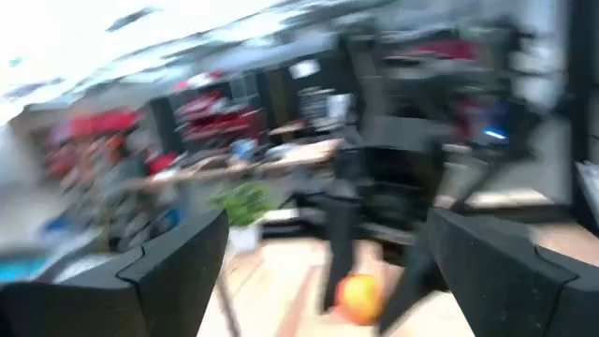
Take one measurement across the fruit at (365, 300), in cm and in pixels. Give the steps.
Real size ≈ 2.8 cm
Edges: (336, 300), (382, 300)
Size in pixels = 382 − 336 = 46 px
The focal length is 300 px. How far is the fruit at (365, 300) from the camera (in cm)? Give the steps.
Depth = focal length × real size ÷ size in pixels = 300 × 2.8 ÷ 46 = 18.3 cm
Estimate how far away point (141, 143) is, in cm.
290.4
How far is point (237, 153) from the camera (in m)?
2.50
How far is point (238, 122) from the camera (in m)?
4.72
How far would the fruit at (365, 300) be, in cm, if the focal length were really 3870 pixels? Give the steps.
Depth = focal length × real size ÷ size in pixels = 3870 × 2.8 ÷ 46 = 235.6 cm
